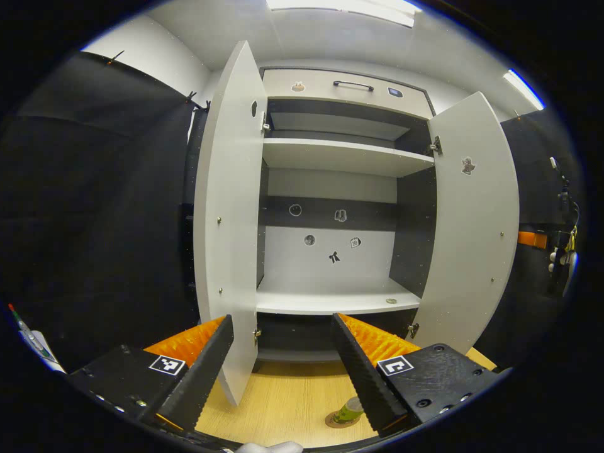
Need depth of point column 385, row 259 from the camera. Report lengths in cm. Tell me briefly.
About 72.2 centimetres.
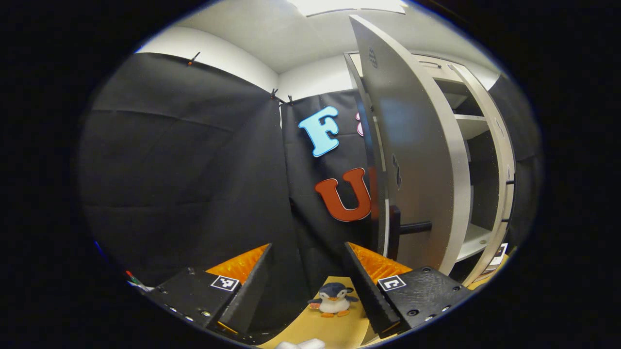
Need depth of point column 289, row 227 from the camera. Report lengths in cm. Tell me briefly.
About 90.9 centimetres.
